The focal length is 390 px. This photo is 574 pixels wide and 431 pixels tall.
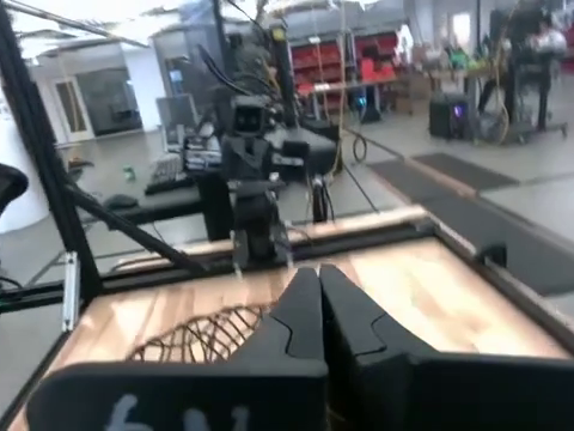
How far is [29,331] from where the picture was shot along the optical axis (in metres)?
2.140

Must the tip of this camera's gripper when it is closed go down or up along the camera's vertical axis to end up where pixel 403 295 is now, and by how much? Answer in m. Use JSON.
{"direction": "down", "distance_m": 0.112}

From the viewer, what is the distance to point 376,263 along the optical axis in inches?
29.55

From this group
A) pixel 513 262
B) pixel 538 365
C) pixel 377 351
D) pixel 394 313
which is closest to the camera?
pixel 538 365

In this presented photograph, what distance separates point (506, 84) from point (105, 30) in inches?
180.35

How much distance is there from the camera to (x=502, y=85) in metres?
4.670

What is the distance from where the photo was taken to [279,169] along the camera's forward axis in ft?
1.939

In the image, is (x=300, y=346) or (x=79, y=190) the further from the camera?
(x=79, y=190)

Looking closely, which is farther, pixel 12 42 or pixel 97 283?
pixel 97 283

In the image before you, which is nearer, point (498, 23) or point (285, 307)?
point (285, 307)

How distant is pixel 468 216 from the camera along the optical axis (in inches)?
117.37

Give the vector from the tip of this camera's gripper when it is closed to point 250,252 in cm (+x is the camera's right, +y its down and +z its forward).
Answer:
(-8.3, 5.6, 69.3)

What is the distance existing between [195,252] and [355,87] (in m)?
4.629

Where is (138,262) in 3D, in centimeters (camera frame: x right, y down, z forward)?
(-33.9, 10.7, 86.7)

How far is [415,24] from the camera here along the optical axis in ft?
15.637

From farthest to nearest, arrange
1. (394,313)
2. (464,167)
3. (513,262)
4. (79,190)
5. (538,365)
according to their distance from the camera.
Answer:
1. (464,167)
2. (513,262)
3. (79,190)
4. (394,313)
5. (538,365)

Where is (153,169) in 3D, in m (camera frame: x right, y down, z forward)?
(-0.530, -0.182, 1.521)

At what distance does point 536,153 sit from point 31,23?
532.9cm

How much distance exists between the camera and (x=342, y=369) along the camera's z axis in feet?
0.241

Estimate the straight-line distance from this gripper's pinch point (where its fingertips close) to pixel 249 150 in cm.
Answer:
45.6

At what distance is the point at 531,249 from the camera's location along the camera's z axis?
94.37 inches

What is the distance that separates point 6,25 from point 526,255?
103.25 inches

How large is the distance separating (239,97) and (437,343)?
445 mm

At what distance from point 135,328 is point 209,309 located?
12.7 centimetres

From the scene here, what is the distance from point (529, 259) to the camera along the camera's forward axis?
2301 mm

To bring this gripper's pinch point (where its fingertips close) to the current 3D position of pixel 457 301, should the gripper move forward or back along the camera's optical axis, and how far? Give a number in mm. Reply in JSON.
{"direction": "forward", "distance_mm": 501}

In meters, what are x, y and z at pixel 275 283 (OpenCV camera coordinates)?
(-0.022, 0.127, 0.729)
